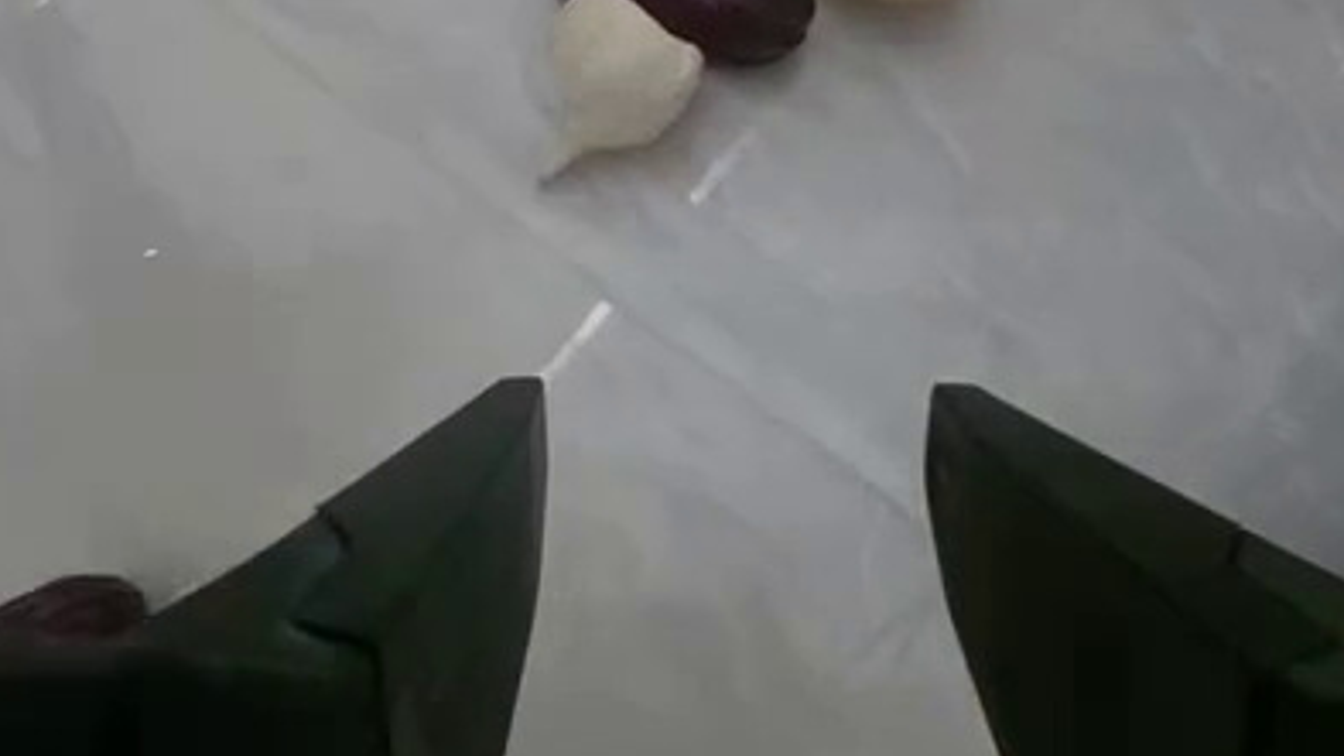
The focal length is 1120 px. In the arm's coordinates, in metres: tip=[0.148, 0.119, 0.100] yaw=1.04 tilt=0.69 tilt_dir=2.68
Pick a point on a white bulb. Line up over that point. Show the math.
White bulb: at (617, 70)
Going straight down, the gripper lands at: (733, 517)
Error right in the image ≈ -0.022 m
Error up in the image ≈ 0.087 m
Image right, in the arm's axes = (cos(yaw), sin(yaw)) = (cos(1.04), sin(1.04)) = (0.506, 0.862)
Image up, in the arm's axes = (-sin(yaw), cos(yaw)) = (-0.862, 0.506)
Move = error right * image right + error up * image up = -0.022 * (0.506, 0.862) + 0.087 * (-0.862, 0.506) = (-0.086, 0.025) m
New position = tip + move = (0.148, 0.119) + (-0.086, 0.025) = (0.062, 0.144) m
Distance to move = sqrt((-0.086)^2 + 0.025^2) = 0.090 m
Lined up already (within 0.02 m)? 0.090 >= 0.02, so no
